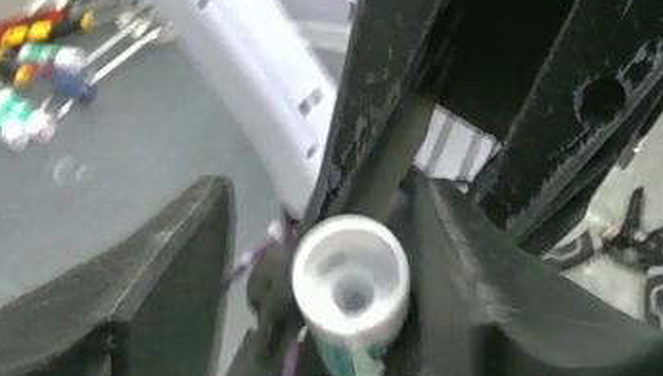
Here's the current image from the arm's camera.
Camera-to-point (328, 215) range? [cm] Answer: About 16.4 centimeters.
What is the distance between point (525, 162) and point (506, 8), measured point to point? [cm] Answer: About 3.2 centimeters.
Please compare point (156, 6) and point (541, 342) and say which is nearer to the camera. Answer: Point (541, 342).
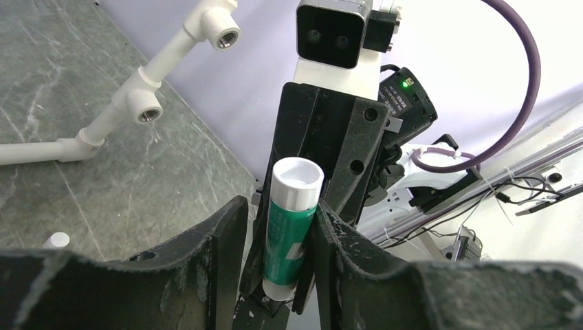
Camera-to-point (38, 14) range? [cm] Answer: About 54.8 centimeters.
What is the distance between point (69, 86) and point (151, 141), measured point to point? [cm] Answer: About 16.2 centimeters.
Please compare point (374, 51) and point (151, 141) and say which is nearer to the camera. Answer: Point (374, 51).
